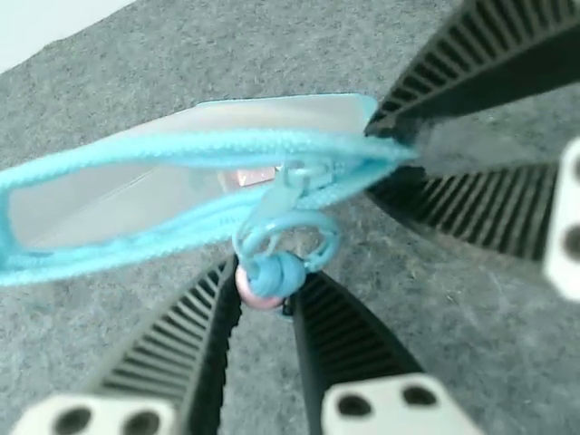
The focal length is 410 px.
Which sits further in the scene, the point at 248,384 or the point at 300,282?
the point at 248,384

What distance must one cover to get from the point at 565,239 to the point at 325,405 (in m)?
0.047

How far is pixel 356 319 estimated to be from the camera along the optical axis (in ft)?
0.326

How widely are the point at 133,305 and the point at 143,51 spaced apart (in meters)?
0.275

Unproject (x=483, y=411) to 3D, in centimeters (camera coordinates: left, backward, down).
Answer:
(-9.3, -19.5, 9.2)

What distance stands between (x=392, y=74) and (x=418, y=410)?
29.6 cm

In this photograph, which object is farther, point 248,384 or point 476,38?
point 248,384

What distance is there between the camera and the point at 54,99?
0.422 m

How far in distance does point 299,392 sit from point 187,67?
1.026 feet

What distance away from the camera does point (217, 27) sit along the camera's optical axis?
1.363ft

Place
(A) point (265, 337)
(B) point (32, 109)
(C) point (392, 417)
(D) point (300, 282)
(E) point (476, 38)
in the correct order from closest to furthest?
(C) point (392, 417)
(E) point (476, 38)
(D) point (300, 282)
(A) point (265, 337)
(B) point (32, 109)

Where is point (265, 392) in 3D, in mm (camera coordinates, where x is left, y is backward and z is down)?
(13, -224, 96)

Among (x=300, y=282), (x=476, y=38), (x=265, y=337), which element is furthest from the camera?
(x=265, y=337)

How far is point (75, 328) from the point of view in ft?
0.907

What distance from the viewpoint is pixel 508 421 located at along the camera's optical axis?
0.190 m

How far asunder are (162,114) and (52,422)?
0.335 metres

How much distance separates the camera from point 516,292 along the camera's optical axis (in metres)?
0.217

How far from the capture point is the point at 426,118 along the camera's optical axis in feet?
0.377

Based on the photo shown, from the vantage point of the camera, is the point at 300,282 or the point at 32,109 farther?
the point at 32,109

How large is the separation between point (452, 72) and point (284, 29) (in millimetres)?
324

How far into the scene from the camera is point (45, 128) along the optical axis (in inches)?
15.81

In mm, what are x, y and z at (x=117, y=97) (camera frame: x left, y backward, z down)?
(165, -397, -116)

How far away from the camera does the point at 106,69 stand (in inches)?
16.61
